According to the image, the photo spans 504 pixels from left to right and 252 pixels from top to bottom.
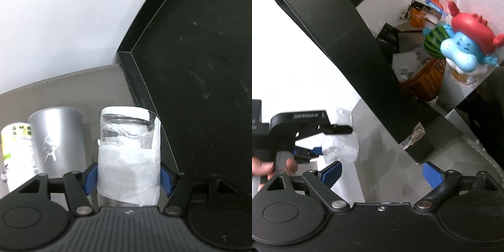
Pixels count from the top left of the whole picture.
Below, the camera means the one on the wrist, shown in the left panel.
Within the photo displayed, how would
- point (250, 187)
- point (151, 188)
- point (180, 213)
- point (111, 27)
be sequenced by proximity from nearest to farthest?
point (180, 213), point (151, 188), point (250, 187), point (111, 27)

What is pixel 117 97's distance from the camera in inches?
11.42

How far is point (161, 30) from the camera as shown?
22.7 cm

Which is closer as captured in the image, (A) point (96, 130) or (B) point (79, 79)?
(A) point (96, 130)

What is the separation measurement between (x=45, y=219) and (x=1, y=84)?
344 millimetres

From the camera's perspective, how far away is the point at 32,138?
19.1cm

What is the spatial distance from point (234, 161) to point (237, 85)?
3.83 inches

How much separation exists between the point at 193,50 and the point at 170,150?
0.565 ft

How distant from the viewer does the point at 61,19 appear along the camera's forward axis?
0.191 m

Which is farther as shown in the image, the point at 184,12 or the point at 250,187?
the point at 184,12

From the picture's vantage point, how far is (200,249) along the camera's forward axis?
3.6 cm

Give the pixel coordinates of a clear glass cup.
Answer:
[128, 148]

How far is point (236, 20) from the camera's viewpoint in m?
0.116

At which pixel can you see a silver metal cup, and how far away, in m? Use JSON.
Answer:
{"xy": [58, 140], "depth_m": 0.174}

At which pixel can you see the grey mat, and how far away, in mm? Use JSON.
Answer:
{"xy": [89, 91], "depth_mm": 283}

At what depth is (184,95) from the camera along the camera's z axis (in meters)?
0.223

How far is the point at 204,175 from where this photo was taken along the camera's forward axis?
20.4 cm

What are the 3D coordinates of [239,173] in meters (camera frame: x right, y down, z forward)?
(0.147, 0.061, 0.151)

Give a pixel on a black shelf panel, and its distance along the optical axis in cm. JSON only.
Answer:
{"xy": [222, 95], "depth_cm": 16.6}

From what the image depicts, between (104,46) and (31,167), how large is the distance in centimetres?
26.0

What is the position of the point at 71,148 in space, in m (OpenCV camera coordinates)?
(-0.068, 0.027, 0.181)
